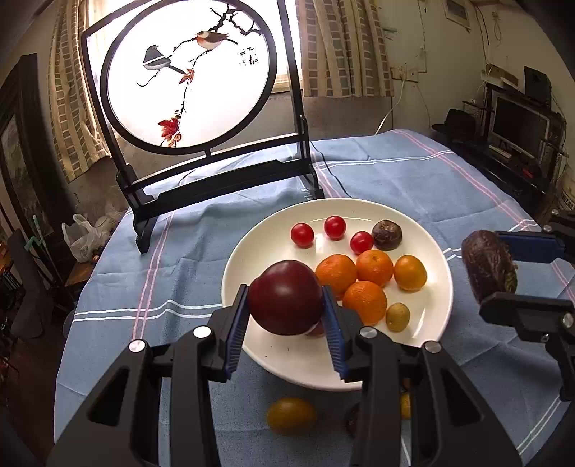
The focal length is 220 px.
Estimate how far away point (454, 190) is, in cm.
34.5
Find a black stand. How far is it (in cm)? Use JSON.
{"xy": [201, 108], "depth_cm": 29.7}
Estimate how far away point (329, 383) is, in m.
0.14
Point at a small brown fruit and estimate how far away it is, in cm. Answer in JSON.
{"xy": [386, 235], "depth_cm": 25.3}
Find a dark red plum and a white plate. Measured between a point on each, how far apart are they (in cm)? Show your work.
Dark red plum: at (286, 296), depth ≈ 9.5 cm
White plate: at (252, 252), depth ≈ 27.6 cm
Gap across the image ≈ 4.2 cm
Depth gap = 27.6 - 9.5 = 18.1 cm
Distance = √(gap across the image² + depth gap²) = √(4.2² + 18.1²) = 18.6 cm
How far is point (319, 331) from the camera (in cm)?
18.8
